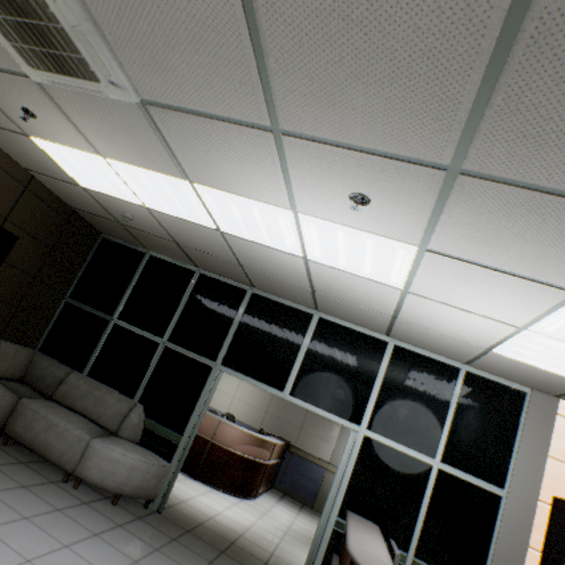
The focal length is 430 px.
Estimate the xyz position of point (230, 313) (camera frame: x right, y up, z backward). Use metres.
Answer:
(-0.81, -0.45, -6.43)

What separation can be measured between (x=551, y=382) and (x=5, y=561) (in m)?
5.44

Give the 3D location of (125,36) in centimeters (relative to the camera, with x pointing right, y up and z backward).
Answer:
(-86, 134, -219)

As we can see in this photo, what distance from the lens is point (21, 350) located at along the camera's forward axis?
6.18 m

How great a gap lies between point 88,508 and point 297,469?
7.26 metres

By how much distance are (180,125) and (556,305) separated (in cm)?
298

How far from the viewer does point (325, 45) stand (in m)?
1.80

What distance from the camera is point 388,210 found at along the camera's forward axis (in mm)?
2880

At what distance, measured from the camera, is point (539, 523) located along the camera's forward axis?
16.8 ft

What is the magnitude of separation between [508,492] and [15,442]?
20.4 ft

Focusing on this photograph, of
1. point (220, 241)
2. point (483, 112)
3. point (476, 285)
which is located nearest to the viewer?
point (483, 112)

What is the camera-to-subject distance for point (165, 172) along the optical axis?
12.1ft

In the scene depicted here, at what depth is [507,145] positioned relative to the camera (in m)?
1.98

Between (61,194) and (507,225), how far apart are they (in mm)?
5621

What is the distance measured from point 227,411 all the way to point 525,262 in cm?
1019

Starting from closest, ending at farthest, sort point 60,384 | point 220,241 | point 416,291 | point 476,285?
point 476,285 < point 416,291 < point 220,241 < point 60,384

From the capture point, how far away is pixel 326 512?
541cm

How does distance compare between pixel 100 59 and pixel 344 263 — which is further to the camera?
pixel 344 263

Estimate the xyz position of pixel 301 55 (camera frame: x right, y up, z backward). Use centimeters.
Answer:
(8, 103, -190)

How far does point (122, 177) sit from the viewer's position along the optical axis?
422 centimetres

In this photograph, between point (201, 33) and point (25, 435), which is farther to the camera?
point (25, 435)

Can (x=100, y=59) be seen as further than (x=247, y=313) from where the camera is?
No

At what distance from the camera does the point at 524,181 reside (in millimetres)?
2156
